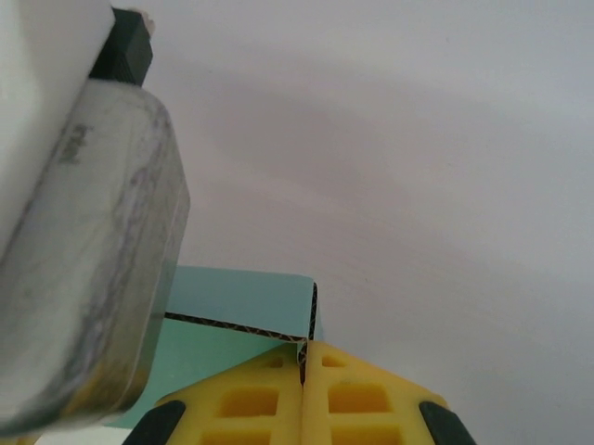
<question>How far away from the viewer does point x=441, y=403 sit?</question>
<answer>Roughly 6 centimetres from the viewpoint.</answer>
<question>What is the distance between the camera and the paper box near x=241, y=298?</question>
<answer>The paper box near x=241, y=298 sits about 9 centimetres away.</answer>
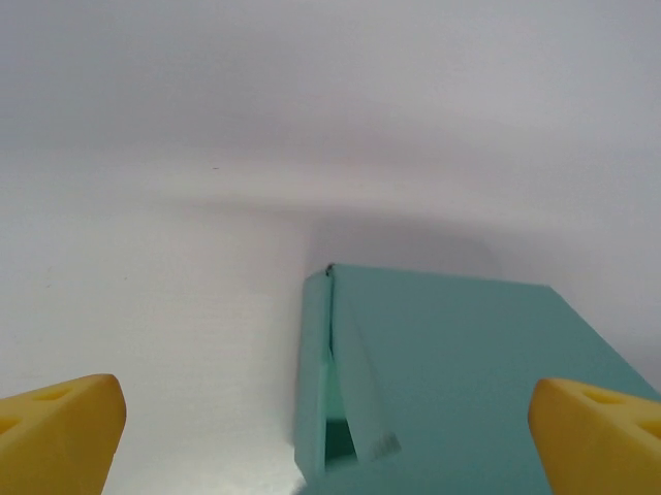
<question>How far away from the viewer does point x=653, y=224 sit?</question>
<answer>Roughly 34 centimetres from the viewpoint.</answer>
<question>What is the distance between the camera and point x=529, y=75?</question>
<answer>Point x=529, y=75 sits about 31 centimetres away.</answer>
